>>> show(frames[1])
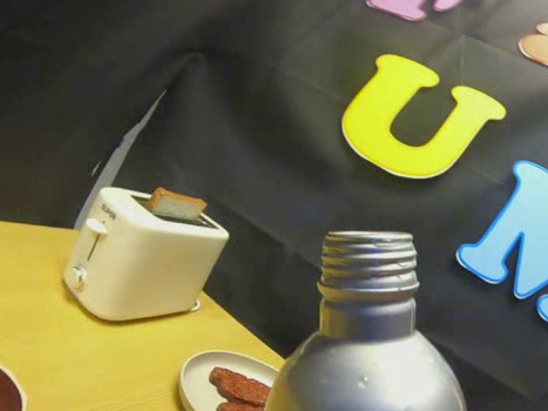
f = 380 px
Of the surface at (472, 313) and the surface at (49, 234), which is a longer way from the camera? The surface at (49, 234)
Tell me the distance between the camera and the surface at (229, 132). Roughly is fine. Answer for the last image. 854 mm
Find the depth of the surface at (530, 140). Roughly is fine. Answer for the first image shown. 615 mm
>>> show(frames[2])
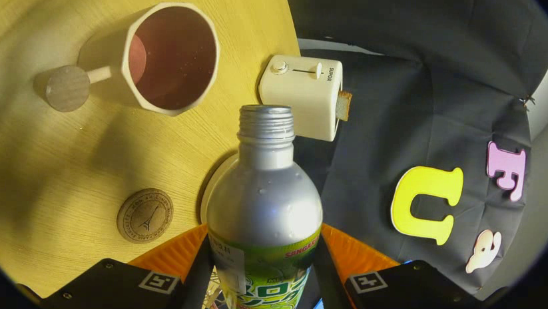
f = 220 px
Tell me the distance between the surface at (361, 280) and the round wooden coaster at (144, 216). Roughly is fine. 257 mm
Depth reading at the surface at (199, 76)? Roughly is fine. 149 mm
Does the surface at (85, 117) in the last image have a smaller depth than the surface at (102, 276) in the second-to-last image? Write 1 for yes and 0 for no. 1
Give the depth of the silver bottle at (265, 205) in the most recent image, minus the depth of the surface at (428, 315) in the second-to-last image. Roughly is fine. -499 mm
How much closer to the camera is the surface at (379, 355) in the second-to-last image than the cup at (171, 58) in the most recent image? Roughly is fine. 70 mm
